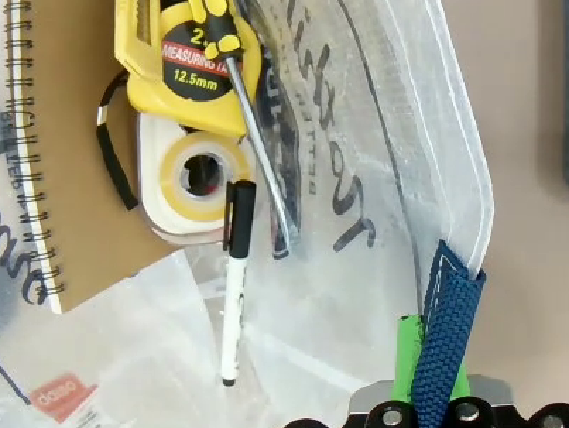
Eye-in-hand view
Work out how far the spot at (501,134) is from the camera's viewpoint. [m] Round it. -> 0.29 m.
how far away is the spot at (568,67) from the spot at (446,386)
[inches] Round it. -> 10 in.
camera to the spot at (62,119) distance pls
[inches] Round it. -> 8 in.
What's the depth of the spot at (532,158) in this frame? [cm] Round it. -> 29 cm.
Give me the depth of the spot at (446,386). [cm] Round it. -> 10 cm.
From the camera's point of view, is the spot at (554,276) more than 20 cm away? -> Yes.
